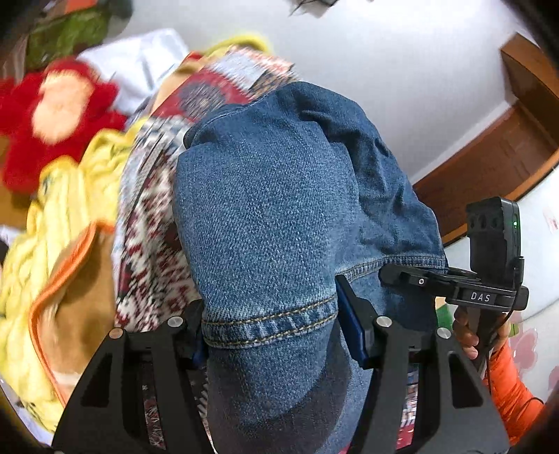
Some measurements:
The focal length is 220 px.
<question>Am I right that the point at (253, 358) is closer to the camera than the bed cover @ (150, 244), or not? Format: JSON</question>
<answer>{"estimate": true}</answer>
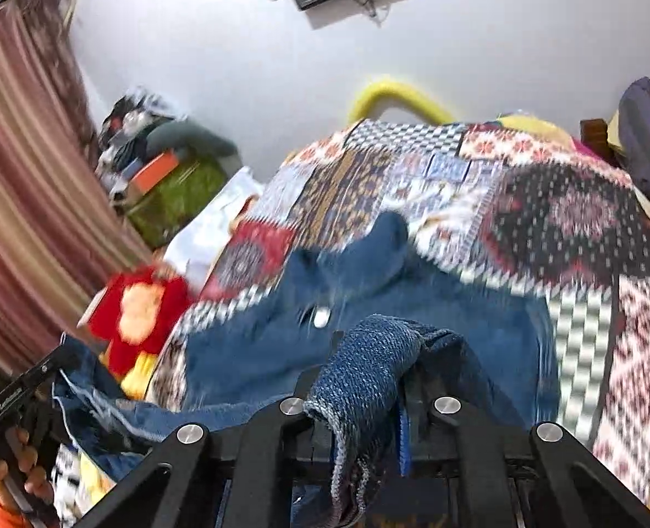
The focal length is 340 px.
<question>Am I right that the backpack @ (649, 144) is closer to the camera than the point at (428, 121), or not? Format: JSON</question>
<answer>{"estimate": true}</answer>
